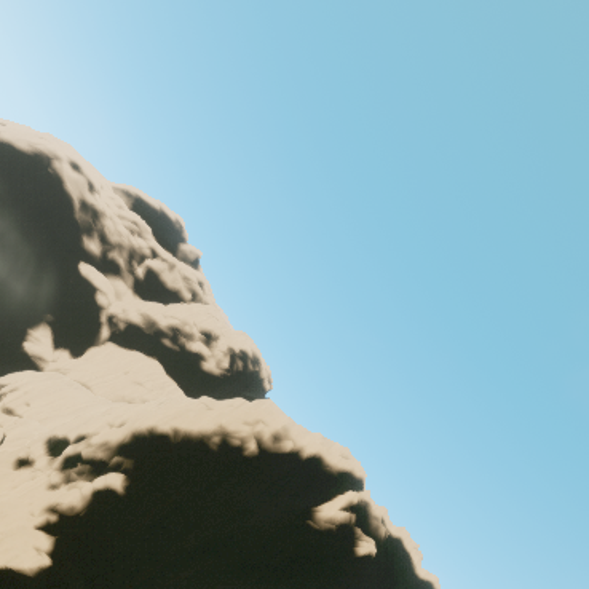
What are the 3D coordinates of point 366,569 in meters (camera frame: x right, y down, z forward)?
(4.32, 16.98, 30.26)

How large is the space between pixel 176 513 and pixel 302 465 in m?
8.27

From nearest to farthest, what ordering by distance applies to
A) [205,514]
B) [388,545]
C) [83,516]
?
[83,516] < [205,514] < [388,545]

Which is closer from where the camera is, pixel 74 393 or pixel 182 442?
pixel 182 442

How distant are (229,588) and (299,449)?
30.3 ft

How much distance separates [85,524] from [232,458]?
9.39 m

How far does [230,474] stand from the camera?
29682 millimetres

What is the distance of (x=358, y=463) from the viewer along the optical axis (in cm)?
3419

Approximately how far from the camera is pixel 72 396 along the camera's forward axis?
47.9m

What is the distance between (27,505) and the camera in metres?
27.4

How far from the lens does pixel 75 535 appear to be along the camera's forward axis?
1040 inches

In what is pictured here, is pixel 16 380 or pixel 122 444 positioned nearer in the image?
pixel 122 444

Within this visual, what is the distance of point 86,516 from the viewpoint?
2672cm

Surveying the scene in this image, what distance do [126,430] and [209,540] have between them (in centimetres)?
836

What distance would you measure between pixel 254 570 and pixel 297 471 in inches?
255

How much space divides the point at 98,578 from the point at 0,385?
30.1 metres

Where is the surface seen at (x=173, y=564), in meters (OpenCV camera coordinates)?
(-7.33, 16.33, 28.19)

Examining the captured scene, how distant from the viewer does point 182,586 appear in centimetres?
2863

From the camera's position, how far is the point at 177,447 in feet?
95.4

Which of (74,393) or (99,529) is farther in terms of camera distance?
(74,393)

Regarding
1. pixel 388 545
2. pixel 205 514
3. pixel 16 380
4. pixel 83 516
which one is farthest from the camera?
pixel 16 380

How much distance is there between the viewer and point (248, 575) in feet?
88.7

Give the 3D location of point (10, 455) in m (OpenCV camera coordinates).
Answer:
(-19.80, 11.21, 31.96)
